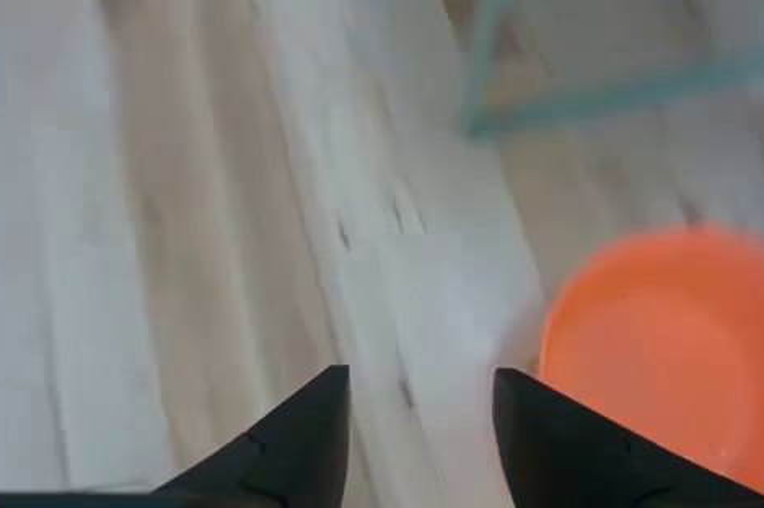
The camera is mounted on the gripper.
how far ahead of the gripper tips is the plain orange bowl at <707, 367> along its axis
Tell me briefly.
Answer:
Close to 10.8 cm.
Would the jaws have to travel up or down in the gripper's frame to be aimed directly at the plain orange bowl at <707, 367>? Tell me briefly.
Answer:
Go down.
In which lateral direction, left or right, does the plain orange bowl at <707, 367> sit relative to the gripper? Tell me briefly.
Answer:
Looks like right.
